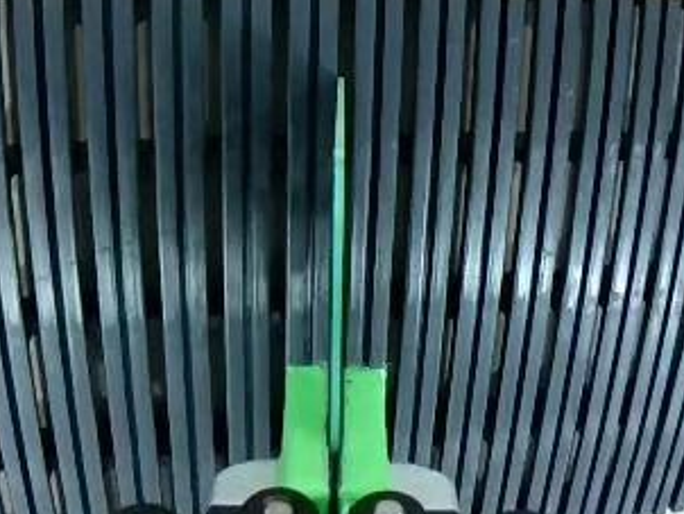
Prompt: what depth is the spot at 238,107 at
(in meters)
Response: 0.187 meters

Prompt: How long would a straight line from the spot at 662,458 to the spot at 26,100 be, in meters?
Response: 0.228 meters

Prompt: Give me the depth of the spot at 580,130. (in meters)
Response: 0.210 meters

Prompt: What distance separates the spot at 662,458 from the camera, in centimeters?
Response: 26.0 centimeters

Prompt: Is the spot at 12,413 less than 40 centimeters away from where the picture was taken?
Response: yes

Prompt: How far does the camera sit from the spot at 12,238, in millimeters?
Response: 187 millimeters

